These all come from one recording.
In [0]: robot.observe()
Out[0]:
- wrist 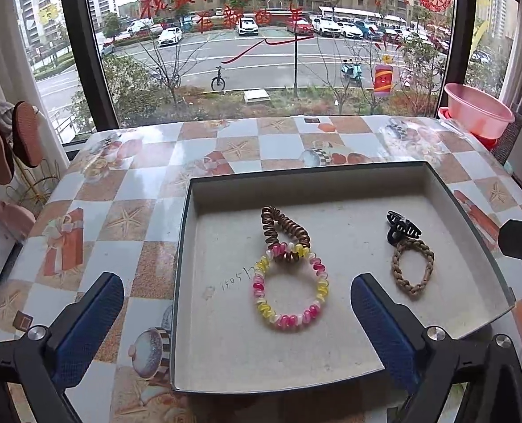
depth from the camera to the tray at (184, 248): 229 mm
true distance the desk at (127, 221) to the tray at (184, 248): 104 mm
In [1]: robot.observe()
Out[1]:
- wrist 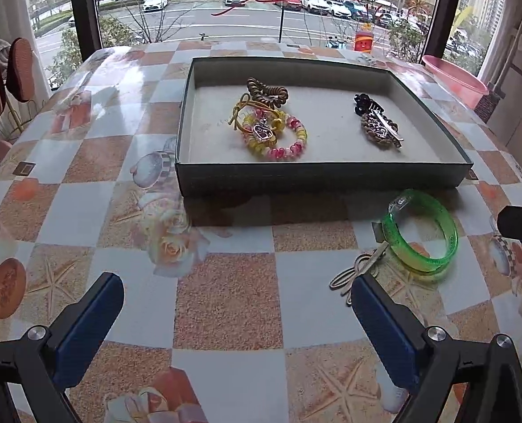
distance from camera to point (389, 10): 968 mm
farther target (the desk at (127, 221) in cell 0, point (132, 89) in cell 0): Point (132, 89) in cell 0
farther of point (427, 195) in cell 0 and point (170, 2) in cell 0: Point (170, 2) in cell 0
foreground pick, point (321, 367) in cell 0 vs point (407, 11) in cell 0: Point (321, 367) in cell 0
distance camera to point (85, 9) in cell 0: 690 mm
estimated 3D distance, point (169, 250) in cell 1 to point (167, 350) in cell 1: 68 mm
